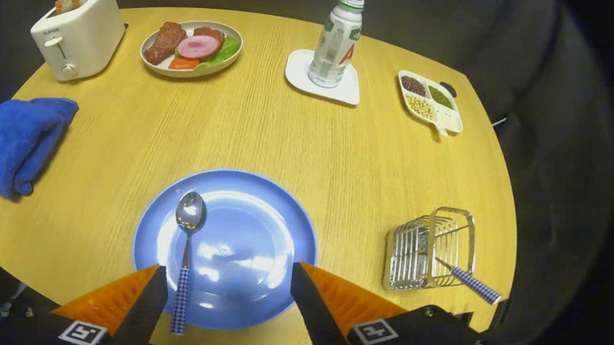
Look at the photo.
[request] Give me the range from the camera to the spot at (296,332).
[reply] Estimated at 235 mm.
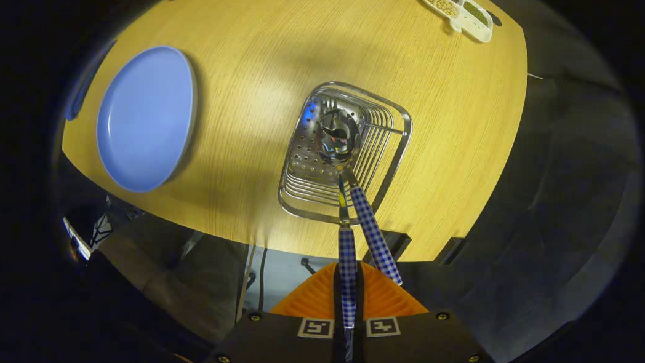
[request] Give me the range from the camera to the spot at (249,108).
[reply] Estimated at 205 mm.
